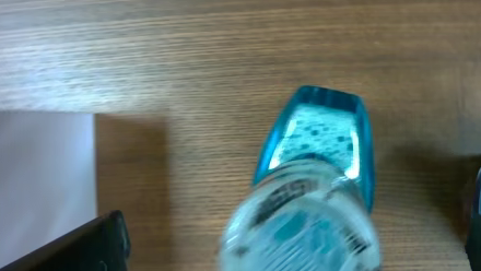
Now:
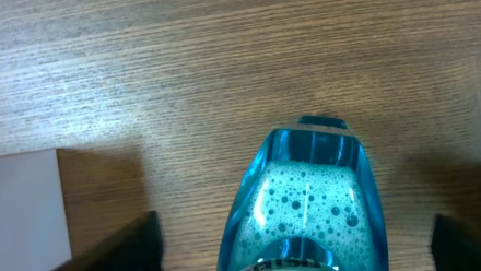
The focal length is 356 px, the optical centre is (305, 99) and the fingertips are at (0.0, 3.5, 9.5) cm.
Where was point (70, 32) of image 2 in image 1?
[117, 15]
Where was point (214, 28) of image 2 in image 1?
[242, 24]
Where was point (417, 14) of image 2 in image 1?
[413, 28]
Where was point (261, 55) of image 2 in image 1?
[279, 49]
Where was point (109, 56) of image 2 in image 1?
[148, 38]
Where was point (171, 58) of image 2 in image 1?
[201, 45]
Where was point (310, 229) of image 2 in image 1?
[322, 149]
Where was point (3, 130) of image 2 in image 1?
[49, 94]
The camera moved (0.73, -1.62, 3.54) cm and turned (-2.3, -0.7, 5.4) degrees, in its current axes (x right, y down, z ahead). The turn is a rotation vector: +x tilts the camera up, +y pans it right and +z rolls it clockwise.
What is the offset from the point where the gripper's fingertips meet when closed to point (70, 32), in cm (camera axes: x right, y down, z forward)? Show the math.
Match in image 1: (117, 15)
Lens distortion: small
Without the rotation = (117, 15) rotated by (2.3, 0.7, -5.4) degrees = (113, 18)
Parallax in x = 113 - 70 = 43 px
Pixels from centre = 113 - 305 = -192 px
Depth = (focal length · move right - pixels from centre · move ahead) / parallax = (356 · 0.73 - (-192) · 3.54) / 43 = (259.88 - (-679.68)) / 43 = 939.56 / 43 = 21.9 cm
Right of the camera ≈ -14.7 cm
Down from the camera ≈ -4.2 cm
Offset = (right, down, depth) - fingertips = (-14.7, -4.2, 21.9) - (0.0, 3.5, 9.5) = (-14.7, -7.7, 12.4) cm
Between the fingers? no
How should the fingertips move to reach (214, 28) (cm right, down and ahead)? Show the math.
Match in image 1: (242, 24)
Lens distortion: small
Without the rotation = (242, 24) rotated by (2.3, 0.7, -5.4) degrees = (238, 15)
Parallax in x = 238 - 214 = 24 px
Pixels from centre = 238 - 305 = -67 px
Depth = (focal length · move right - pixels from centre · move ahead) / parallax = (356 · 0.73 - (-67) · 3.54) / 24 = (259.88 - (-237.18)) / 24 = 497.06 / 24 = 20.7 cm
Right of the camera = (x - centre x) · depth / focal length = (214 - 305) · 20.7 / 356 = -5.3 cm
Down from the camera = (y - centre y) · depth / focal length = (28 - 99) · 20.7 / 356 = -4.1 cm
Offset = (right, down, depth) - fingertips = (-5.3, -4.1, 20.7) - (0.0, 3.5, 9.5) = (-5.3, -7.6, 11.2) cm
Between the fingers? no
